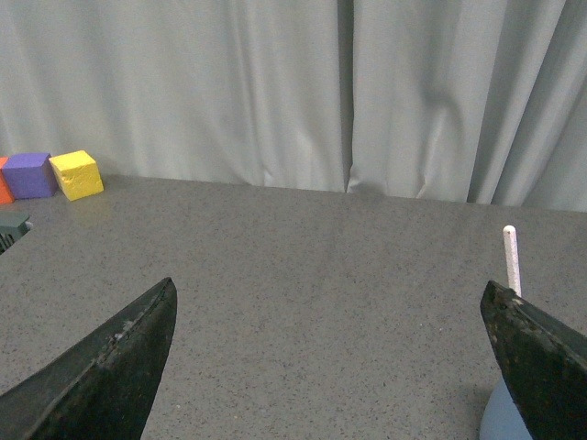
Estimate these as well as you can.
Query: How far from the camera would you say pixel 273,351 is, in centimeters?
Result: 39.5 centimeters.
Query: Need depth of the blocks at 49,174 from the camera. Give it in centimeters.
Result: 63.0 centimeters.
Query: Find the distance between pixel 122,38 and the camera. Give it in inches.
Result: 22.1 inches.
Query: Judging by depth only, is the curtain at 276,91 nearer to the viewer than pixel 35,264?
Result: No.
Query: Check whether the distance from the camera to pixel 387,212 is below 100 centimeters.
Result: Yes.
